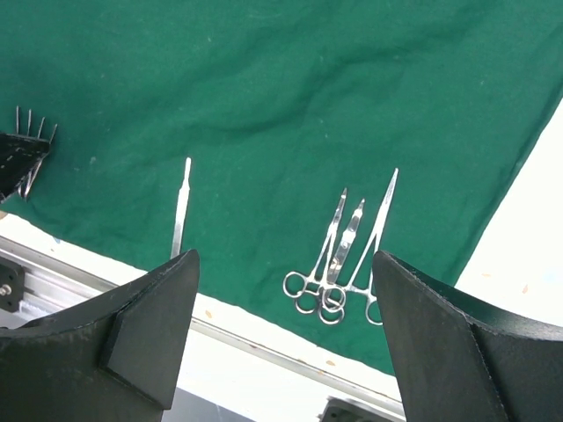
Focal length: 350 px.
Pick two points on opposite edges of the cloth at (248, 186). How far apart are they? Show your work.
Real size ≈ 48.8 cm
Edge pixels: (33, 186), (508, 186)
Apparent size = 508 - 33 = 475 px
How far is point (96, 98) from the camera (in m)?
0.349
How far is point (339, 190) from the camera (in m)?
0.326
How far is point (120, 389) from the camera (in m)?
0.080
